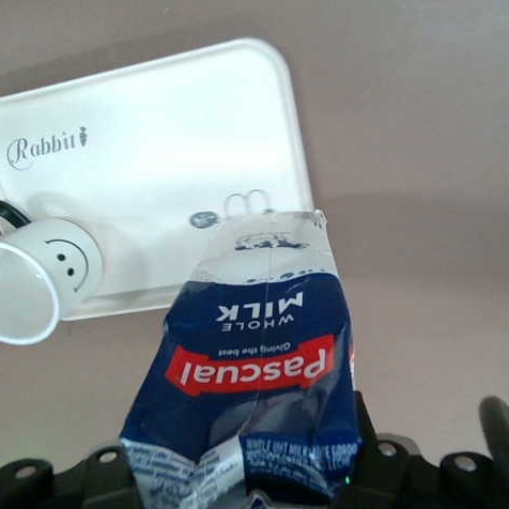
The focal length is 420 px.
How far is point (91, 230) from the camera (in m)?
0.404
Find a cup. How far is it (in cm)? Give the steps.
Position in the image: (20, 280)
Edge pixels: (0, 341), (35, 221)
Size in the image = √((35 − 0)² + (341 − 221)²) = 125 px
Real size ≈ 10.8 cm
Depth = focal length × real size ÷ size in the image = 420 × 10.8 ÷ 125 = 36.3 cm
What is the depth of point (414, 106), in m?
0.341
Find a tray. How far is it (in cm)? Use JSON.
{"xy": [151, 152], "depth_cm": 36.9}
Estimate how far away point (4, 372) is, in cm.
48.9
